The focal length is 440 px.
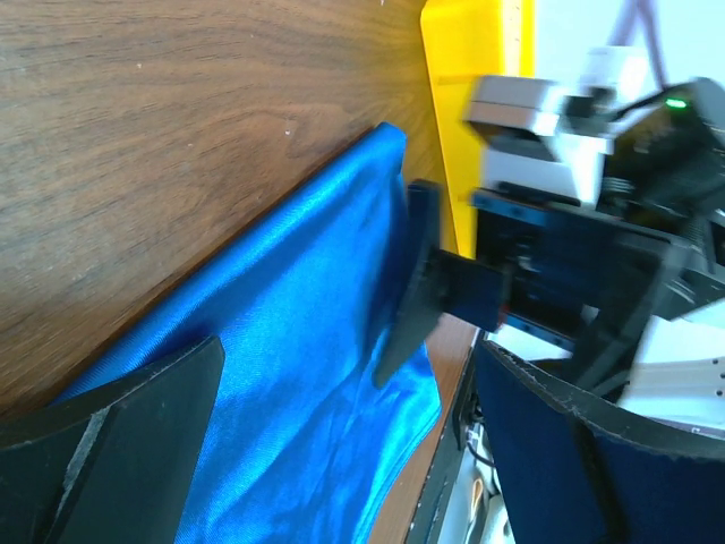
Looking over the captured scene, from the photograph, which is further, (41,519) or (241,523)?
(241,523)

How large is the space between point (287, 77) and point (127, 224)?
0.317 feet

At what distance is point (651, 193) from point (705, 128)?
41 millimetres

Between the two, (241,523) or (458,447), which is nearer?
(241,523)

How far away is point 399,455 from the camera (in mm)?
339

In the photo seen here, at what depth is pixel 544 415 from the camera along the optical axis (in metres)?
0.09

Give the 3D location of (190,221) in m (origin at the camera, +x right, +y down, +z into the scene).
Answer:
(-0.057, -0.017, 0.141)

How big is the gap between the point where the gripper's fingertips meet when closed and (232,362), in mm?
46

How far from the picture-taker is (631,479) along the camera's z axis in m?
0.06

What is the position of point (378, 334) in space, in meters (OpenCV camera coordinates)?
(0.006, 0.038, 0.287)

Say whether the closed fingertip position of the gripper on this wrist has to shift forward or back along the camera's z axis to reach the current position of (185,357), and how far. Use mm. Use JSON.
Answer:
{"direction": "back", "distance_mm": 27}

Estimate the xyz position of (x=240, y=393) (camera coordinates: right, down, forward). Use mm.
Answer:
(-49, 45, 168)

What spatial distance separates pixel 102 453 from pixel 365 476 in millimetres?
237

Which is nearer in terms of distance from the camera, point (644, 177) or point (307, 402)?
point (307, 402)

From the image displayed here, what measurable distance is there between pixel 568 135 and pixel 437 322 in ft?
0.47

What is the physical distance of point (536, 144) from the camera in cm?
19.7

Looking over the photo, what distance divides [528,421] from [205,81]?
13.7 centimetres

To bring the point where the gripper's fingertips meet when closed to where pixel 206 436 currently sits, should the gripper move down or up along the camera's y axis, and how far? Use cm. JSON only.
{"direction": "down", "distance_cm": 3.2}

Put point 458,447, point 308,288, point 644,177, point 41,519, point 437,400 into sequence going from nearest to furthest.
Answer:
point 41,519
point 308,288
point 644,177
point 437,400
point 458,447

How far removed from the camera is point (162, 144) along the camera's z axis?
129 mm

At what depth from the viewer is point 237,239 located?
0.530 ft

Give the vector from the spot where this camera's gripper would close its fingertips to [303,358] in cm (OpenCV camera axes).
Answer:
(-2.3, 1.5, 6.0)

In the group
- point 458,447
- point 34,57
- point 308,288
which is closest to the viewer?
point 34,57

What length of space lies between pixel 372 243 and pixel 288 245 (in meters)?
0.09

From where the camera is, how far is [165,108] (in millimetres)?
128

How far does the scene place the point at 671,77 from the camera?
0.61 metres

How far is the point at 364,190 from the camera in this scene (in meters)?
0.24
